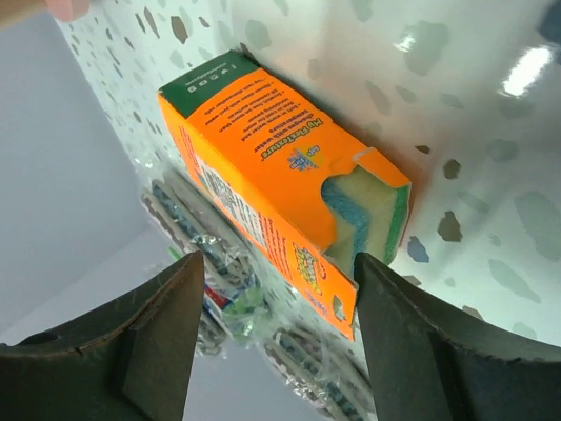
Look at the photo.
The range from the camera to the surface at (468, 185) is 0.144 m.
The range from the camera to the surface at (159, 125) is 0.424 m.
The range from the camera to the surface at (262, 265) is 0.461 m.
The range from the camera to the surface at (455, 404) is 0.063 m.
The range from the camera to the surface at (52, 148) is 0.635 m.
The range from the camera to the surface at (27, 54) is 0.510 m.
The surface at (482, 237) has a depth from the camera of 0.155 m.
